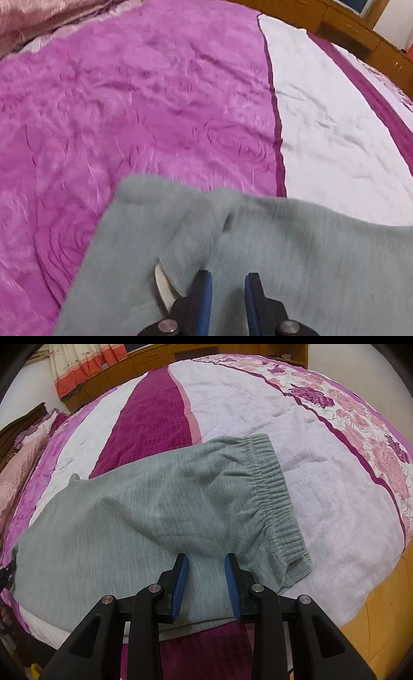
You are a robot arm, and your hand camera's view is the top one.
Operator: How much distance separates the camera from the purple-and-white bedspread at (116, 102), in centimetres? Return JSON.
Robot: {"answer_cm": 22.7}
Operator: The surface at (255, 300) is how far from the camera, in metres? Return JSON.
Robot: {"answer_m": 0.087}
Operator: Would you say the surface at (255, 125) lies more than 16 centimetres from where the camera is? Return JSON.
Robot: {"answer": true}
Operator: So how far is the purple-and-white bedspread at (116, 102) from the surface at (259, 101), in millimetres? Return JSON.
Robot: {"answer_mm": 190}
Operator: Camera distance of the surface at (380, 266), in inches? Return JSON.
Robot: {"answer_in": 6.1}
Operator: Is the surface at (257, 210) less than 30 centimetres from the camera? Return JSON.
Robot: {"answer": true}
